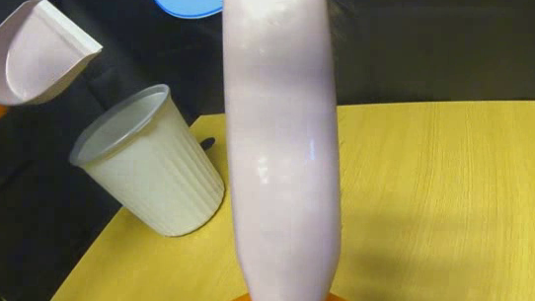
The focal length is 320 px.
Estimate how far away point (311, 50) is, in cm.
9.1
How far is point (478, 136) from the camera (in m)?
0.443
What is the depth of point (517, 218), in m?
0.307
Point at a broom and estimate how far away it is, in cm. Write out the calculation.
Location: (282, 161)
Edges: (229, 179), (339, 174)
Span in pixels = sqrt((339 - 229)^2 + (179 - 174)^2) = 110 px
True span ≈ 3.4 cm
Depth = focal length * true span / span in pixels = 320 * 3.4 / 110 = 9.9 cm
